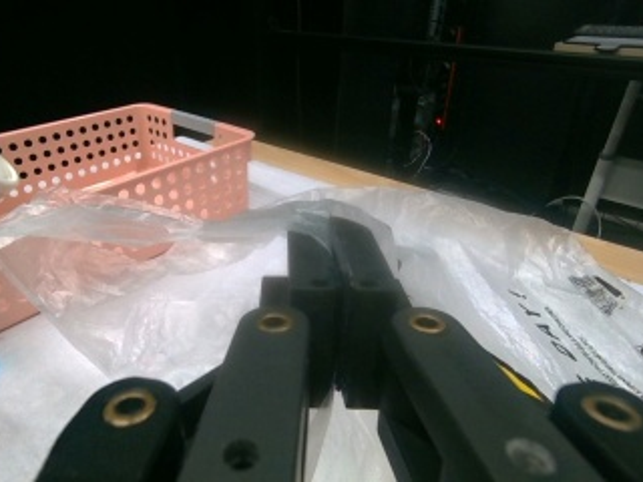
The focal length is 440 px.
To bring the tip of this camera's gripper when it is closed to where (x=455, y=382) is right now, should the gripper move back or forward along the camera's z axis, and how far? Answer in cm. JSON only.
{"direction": "back", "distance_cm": 5.2}

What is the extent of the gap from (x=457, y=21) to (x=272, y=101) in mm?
935

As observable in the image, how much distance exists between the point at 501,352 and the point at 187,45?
1245 millimetres

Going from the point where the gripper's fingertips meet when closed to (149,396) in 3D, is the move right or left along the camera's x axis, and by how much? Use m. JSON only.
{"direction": "left", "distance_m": 0.024}

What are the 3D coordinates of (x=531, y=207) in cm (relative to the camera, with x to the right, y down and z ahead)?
(80.8, -12.8, 174.7)

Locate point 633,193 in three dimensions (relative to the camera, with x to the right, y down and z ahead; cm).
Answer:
(101.2, -15.4, 148.7)

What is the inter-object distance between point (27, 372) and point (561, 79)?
68.54 inches

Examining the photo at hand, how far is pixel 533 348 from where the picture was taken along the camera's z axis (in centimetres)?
27.5

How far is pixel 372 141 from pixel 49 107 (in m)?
1.185

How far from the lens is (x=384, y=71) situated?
1.675 m

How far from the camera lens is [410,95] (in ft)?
6.211

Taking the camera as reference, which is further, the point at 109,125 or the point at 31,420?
the point at 109,125

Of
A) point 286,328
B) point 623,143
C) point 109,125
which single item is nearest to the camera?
point 286,328

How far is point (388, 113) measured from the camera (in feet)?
5.922

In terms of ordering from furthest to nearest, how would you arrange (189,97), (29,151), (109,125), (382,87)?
(382,87)
(189,97)
(109,125)
(29,151)

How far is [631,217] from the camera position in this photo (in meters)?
1.544

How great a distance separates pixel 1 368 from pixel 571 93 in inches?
68.30

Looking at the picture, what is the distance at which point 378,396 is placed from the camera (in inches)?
3.34

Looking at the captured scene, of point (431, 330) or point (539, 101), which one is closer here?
point (431, 330)

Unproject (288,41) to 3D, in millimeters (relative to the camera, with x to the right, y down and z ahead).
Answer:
(-107, -631, 1370)

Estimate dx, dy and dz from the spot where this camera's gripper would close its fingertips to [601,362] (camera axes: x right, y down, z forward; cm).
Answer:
(16.4, 6.5, 15.6)

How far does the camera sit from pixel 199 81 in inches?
51.25

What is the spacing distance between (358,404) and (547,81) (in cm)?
178.1

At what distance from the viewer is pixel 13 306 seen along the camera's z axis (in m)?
0.292

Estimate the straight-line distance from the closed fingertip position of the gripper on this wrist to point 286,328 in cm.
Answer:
4.2

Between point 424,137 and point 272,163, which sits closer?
point 272,163

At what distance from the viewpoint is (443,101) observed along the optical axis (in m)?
1.948
